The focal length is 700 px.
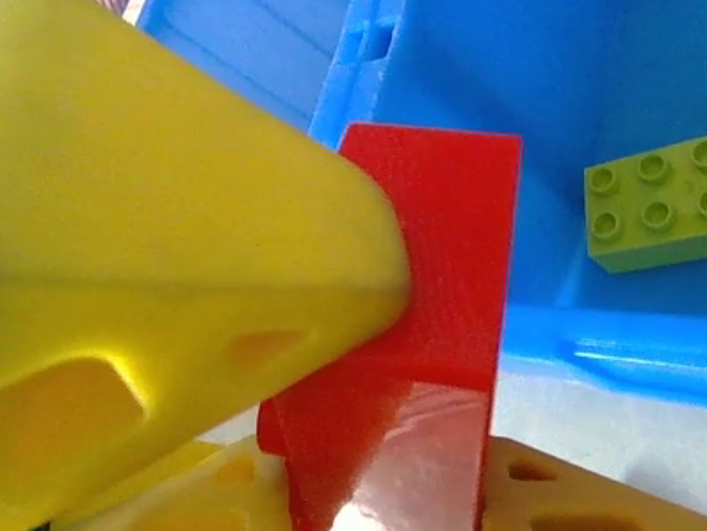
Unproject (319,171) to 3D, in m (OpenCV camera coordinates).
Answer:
(-0.003, -0.008, 0.060)

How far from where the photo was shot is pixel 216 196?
49 millimetres

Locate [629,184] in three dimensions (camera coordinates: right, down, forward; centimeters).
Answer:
(8.7, -2.6, 21.6)

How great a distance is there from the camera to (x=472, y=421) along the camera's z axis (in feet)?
0.211

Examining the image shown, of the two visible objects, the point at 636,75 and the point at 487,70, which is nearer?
the point at 487,70

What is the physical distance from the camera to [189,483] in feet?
0.259

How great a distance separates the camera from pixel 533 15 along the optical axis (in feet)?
0.720

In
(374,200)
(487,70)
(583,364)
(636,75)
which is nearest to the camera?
(374,200)

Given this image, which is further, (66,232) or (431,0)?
(431,0)

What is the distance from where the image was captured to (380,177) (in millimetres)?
73

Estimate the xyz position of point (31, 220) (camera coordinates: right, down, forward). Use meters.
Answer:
(-0.017, -0.002, 0.038)

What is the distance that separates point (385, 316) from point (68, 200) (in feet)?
0.097

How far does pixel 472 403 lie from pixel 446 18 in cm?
14.9

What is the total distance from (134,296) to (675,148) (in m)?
0.205

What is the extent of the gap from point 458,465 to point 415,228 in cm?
2.3

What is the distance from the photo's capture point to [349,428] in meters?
0.069

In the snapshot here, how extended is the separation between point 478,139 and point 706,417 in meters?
0.165

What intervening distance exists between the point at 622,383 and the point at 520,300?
0.145 feet

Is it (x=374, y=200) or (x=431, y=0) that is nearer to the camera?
(x=374, y=200)

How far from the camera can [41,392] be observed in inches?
1.79

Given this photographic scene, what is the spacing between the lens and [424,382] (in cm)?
6.3

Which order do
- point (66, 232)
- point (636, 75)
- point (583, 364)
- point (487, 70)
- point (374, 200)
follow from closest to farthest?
1. point (66, 232)
2. point (374, 200)
3. point (583, 364)
4. point (487, 70)
5. point (636, 75)

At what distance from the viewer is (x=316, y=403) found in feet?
0.223
